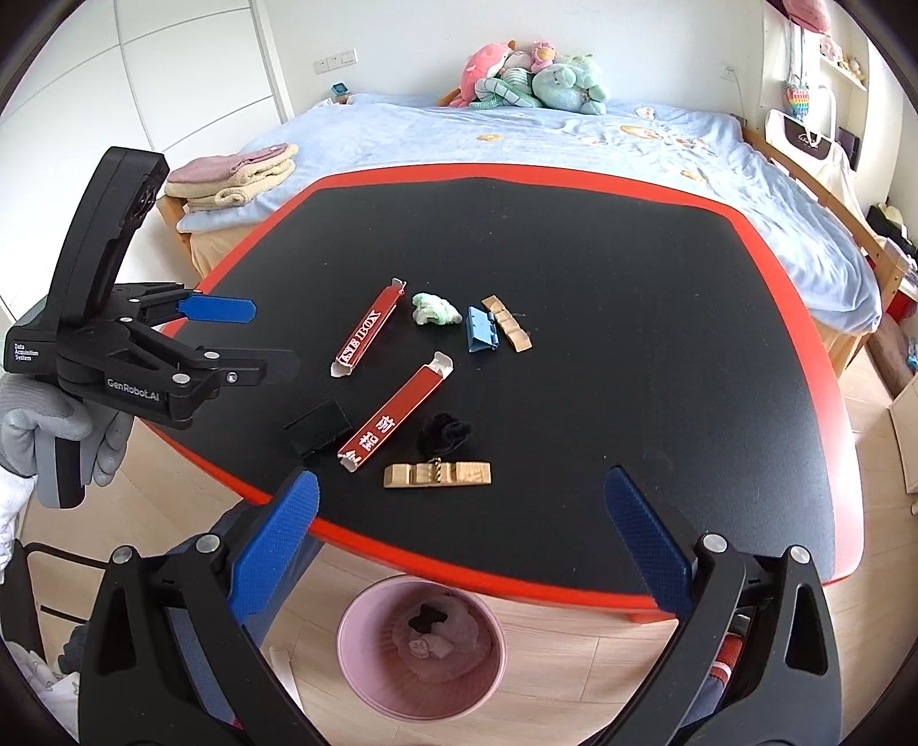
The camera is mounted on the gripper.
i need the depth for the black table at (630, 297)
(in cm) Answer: 26.4 centimeters.
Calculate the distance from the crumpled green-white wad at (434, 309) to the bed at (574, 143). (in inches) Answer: 30.2 inches.
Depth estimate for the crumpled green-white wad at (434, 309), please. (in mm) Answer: 253 millimeters.
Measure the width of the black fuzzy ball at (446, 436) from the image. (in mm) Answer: 21 millimeters.
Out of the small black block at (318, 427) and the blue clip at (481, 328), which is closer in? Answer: The small black block.
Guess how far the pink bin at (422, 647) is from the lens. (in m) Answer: 0.445 meters.
